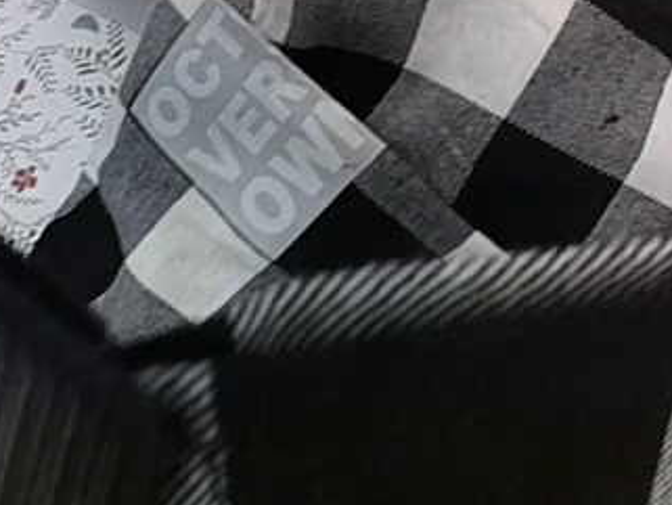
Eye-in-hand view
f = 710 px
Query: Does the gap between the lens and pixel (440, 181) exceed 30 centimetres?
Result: nope
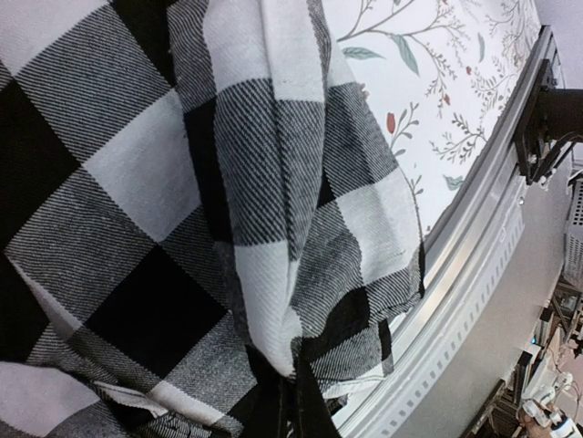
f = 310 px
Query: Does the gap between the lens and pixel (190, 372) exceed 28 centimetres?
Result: nope
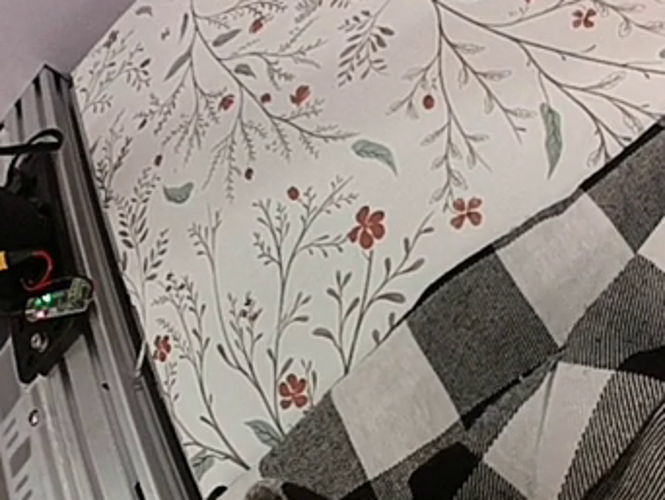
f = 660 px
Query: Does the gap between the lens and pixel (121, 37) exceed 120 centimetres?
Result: nope
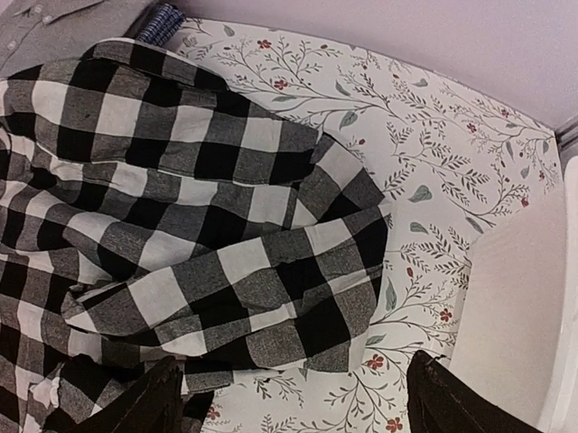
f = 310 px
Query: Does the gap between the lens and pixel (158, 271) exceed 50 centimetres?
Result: nope
